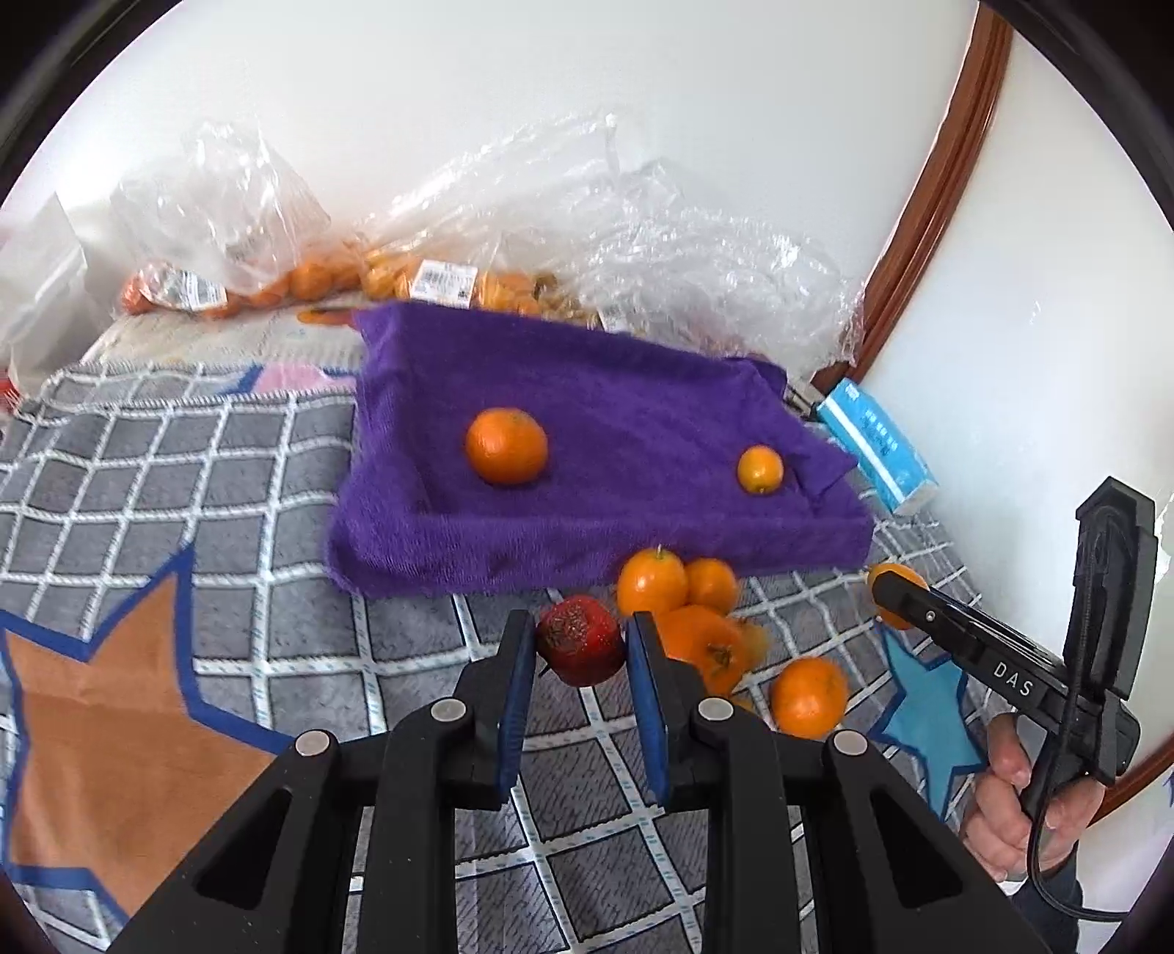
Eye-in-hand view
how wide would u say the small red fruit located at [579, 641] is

I'd estimate 0.8 in.

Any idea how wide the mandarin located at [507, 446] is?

The mandarin located at [507, 446]: about 1.6 in.

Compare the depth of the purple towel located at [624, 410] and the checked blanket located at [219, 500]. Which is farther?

I think the purple towel.

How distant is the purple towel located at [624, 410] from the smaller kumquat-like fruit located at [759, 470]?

Roughly 4.2 in.

